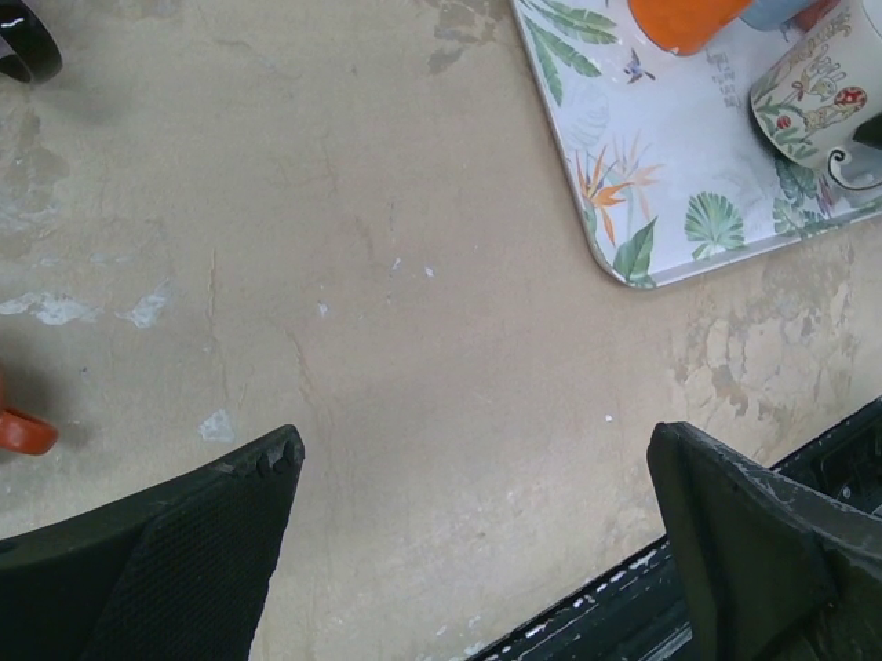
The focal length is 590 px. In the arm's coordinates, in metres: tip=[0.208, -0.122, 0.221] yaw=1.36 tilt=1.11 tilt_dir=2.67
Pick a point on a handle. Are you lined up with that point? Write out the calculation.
Handle: pixel (21, 433)
Where the gripper would land if lowered vertically: (326, 449)
Offset right in the picture ≈ -0.128 m
Offset up in the picture ≈ 0.003 m
Picture right, in the arm's axes = (cos(yaw), sin(yaw)) = (cos(1.36), sin(1.36)) = (0.209, 0.978)
Picture up, in the arm's axes = (-sin(yaw), cos(yaw)) = (-0.978, 0.209)
Move = offset right × picture right + offset up × picture up = -0.128 × (0.209, 0.978) + 0.003 × (-0.978, 0.209) = (-0.030, -0.125) m
Goal = tip + move = (0.208, -0.122) + (-0.030, -0.125) = (0.178, -0.247) m
Length of the move = √((-0.030)² + (-0.125)²) = 0.129 m
Lined up (within 0.02 m)? 0.129 ≥ 0.02, so no
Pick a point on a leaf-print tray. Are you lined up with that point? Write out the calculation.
Leaf-print tray: pixel (691, 200)
Where the gripper would land if lowered vertically: (326, 449)
Offset right in the picture ≈ 0.277 m
Offset up in the picture ≈ 0.207 m
Picture right, in the arm's axes = (cos(yaw), sin(yaw)) = (cos(1.36), sin(1.36)) = (0.209, 0.978)
Picture up, in the arm's axes = (-sin(yaw), cos(yaw)) = (-0.978, 0.209)
Move = offset right × picture right + offset up × picture up = 0.277 × (0.209, 0.978) + 0.207 × (-0.978, 0.209) = (-0.145, 0.314) m
Goal = tip + move = (0.208, -0.122) + (-0.145, 0.314) = (0.063, 0.192) m
Length of the move = √((-0.145)² + 0.314²) = 0.346 m
Lined up (within 0.02 m)? 0.346 ≥ 0.02, so no
